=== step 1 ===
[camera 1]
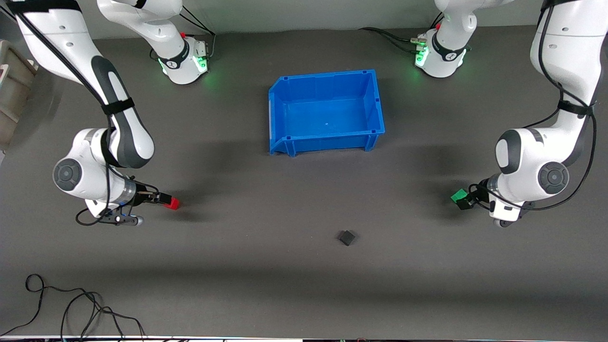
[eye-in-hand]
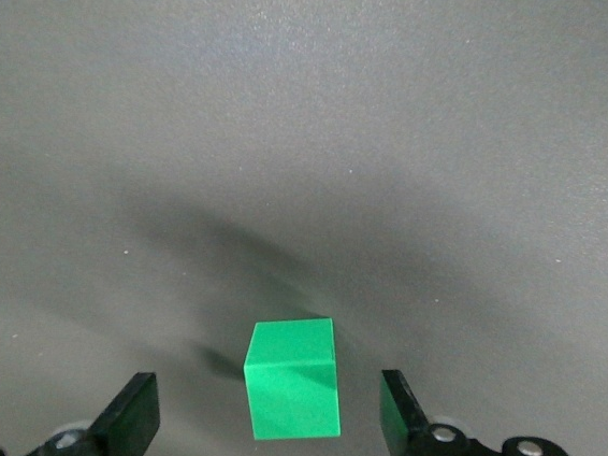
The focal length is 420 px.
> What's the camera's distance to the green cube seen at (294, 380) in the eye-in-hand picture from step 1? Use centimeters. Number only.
15.7
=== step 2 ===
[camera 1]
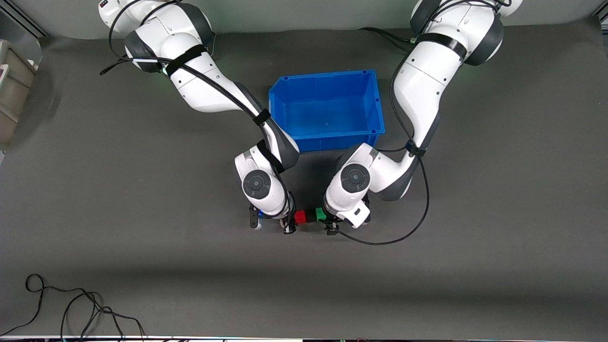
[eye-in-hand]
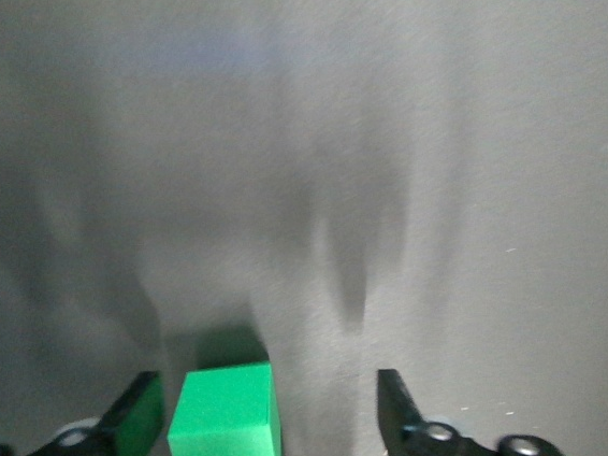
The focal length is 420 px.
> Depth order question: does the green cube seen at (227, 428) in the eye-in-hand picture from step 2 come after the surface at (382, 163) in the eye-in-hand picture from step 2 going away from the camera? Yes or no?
no
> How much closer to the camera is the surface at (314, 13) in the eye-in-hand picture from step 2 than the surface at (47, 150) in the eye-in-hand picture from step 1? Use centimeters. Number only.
2.8
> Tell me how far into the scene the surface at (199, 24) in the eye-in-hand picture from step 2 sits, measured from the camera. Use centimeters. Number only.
13.8
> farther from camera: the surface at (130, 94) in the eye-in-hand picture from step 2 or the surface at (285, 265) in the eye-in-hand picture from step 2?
surface at (285, 265) in the eye-in-hand picture from step 2
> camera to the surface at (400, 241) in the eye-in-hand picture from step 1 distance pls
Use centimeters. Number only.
17.5
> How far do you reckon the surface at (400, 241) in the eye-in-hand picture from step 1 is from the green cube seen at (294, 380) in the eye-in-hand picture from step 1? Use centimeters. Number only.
7.1
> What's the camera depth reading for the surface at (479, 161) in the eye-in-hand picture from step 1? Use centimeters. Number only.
16.5
